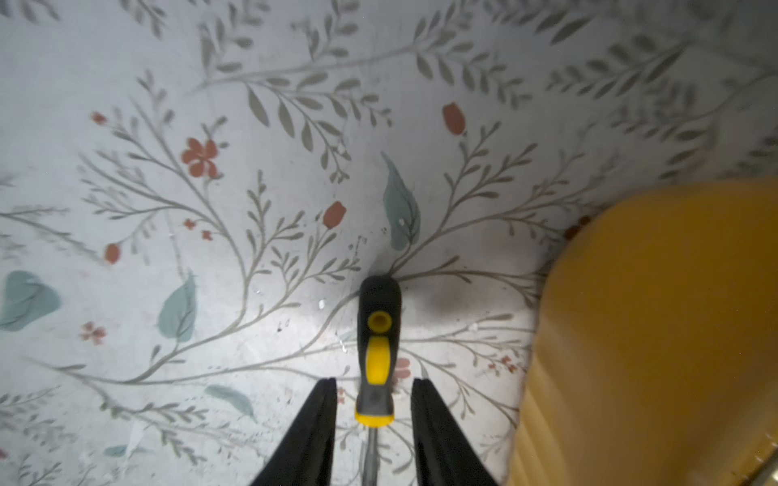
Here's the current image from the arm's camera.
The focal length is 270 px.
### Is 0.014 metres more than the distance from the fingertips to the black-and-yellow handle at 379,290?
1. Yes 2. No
2

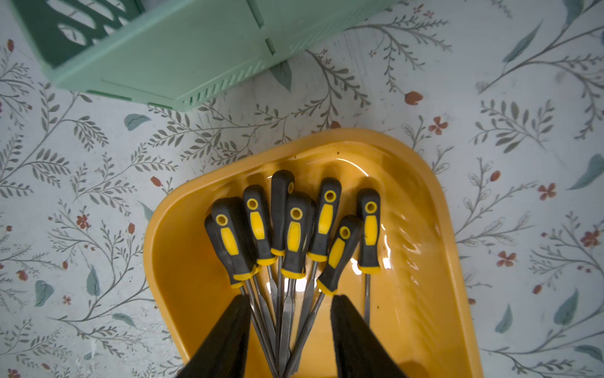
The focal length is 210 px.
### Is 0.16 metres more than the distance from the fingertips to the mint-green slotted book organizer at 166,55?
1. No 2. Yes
2

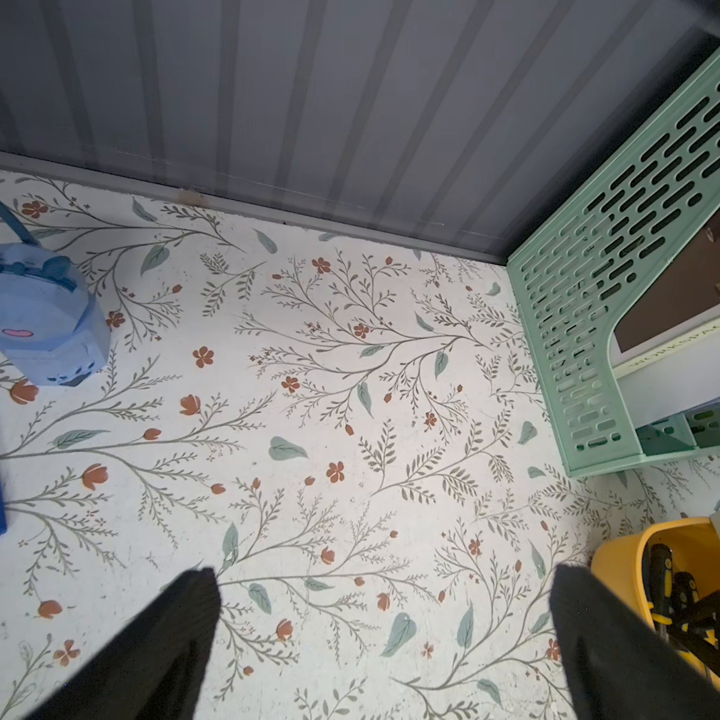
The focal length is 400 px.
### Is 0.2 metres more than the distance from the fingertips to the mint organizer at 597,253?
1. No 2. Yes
1

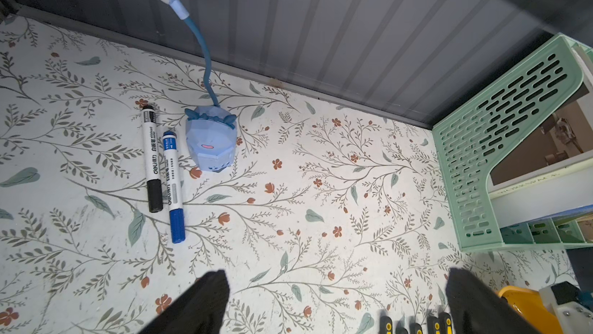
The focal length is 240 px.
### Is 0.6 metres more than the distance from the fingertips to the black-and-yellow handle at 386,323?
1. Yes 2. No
1

